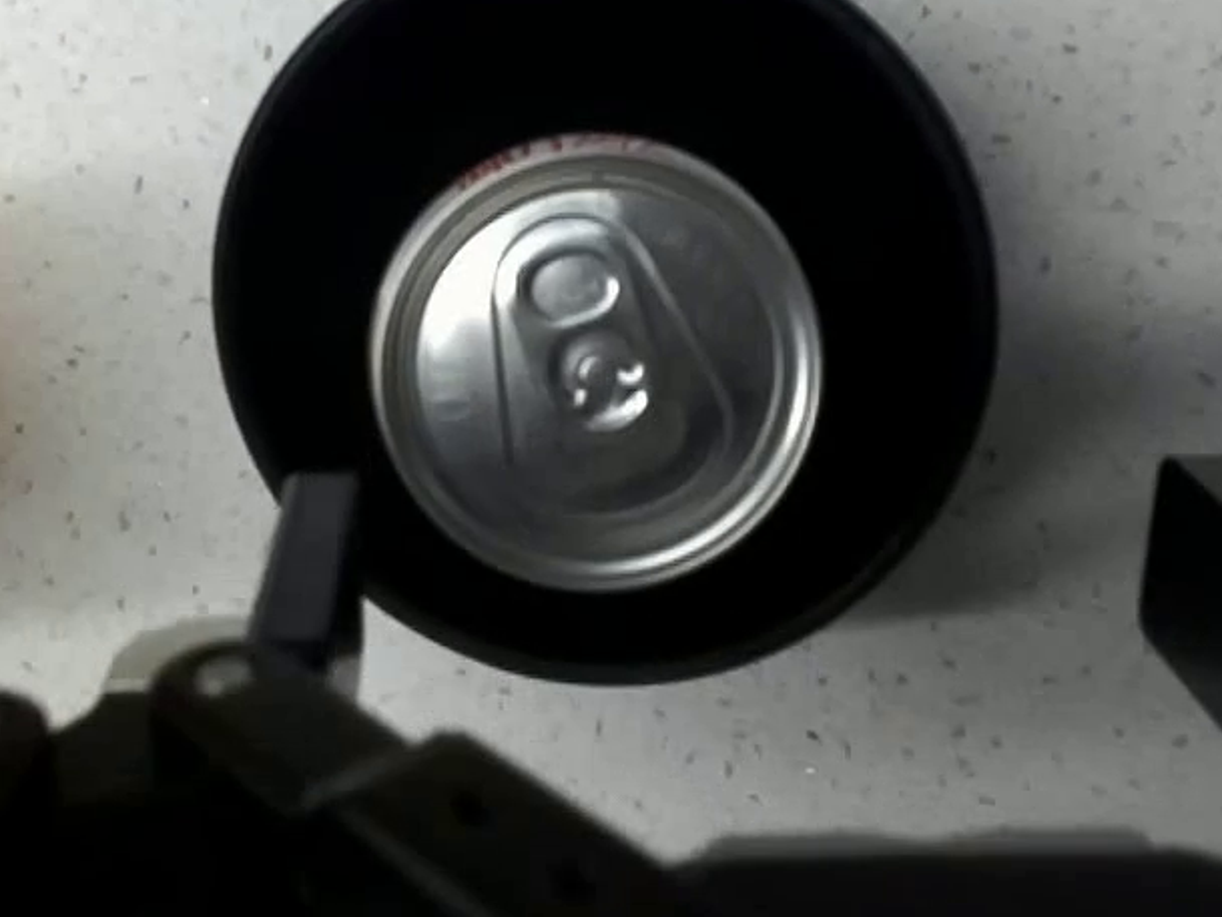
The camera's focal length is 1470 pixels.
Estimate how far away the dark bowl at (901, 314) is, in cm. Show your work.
Actual size ~ 12.0 cm
Opposite edges: (335, 10), (884, 579)
Apparent size = sqrt((884 - 335)**2 + (579 - 10)**2) = 791 px
Depth = focal length * actual size / apparent size = 1470 * 12.0 / 791 = 22.3 cm
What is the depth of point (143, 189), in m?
0.302
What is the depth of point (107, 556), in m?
0.326
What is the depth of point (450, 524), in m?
0.232
